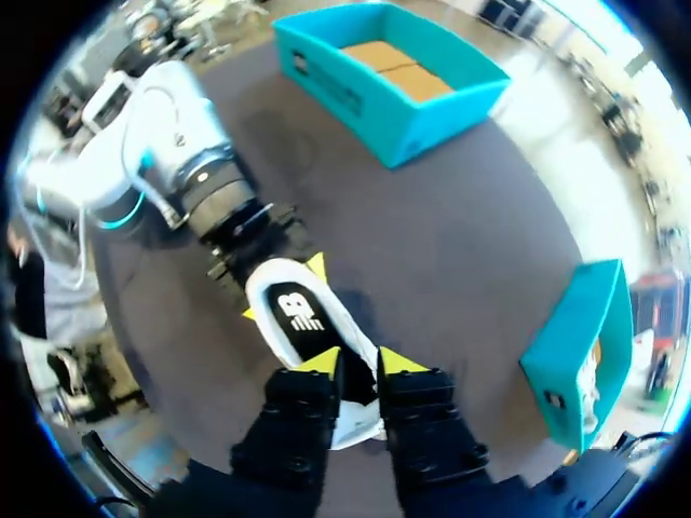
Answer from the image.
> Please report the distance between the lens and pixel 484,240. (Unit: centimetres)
34cm.
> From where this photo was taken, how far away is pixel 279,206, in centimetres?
23cm.
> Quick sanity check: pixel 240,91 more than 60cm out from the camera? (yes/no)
No.
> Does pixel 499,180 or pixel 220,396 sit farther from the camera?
Pixel 499,180.
